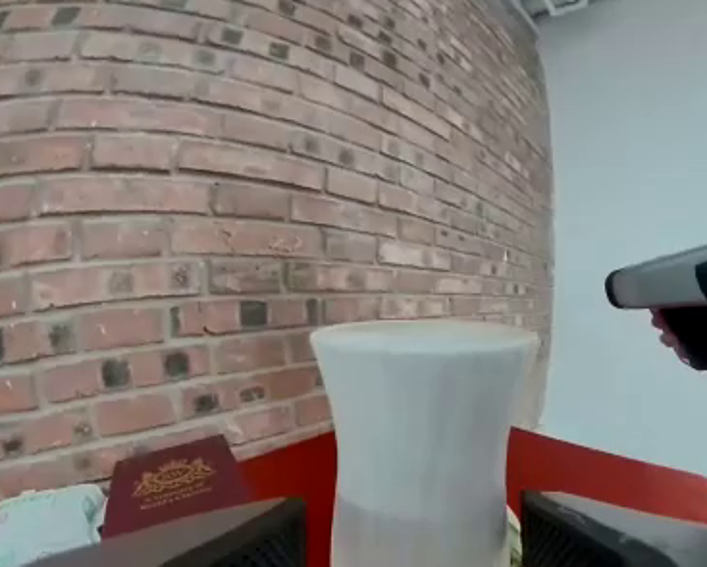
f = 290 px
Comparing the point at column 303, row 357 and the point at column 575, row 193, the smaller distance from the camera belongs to the point at column 303, row 357.
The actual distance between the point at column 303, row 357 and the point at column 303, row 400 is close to 7.6cm.
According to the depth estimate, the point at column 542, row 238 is 111.5cm from the camera.
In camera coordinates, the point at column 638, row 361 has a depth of 86.4cm.
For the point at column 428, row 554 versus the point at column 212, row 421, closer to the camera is the point at column 428, row 554.
